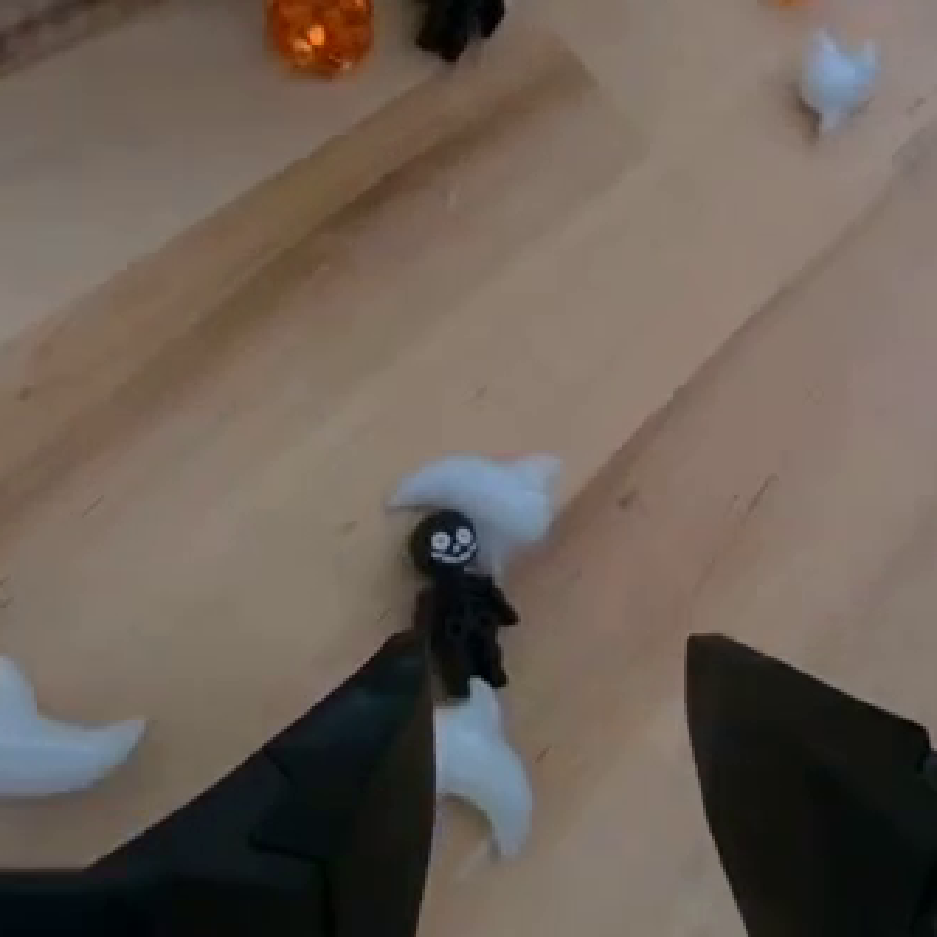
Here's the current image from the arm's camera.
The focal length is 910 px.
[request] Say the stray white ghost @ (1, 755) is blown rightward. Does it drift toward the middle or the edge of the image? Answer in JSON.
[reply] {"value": "the middle"}
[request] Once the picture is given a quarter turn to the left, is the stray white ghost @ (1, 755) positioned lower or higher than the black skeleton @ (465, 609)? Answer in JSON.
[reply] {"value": "lower"}
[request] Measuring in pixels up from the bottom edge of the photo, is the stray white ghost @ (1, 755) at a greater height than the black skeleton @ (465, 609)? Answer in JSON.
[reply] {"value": "no"}
